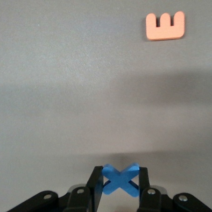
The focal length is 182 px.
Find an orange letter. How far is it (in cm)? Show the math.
Location: (165, 26)
Edges: (146, 27), (185, 24)
Size in pixels = √((185 - 146)² + (27 - 24)²) = 39 px
Real size ≈ 3.3 cm
Depth = focal length × real size / size in pixels = 182 × 3.3 / 39 = 15.4 cm
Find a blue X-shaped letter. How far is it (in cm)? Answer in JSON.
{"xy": [120, 178], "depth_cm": 15.2}
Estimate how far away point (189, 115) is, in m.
0.173
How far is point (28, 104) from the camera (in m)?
0.184
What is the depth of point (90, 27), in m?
0.163
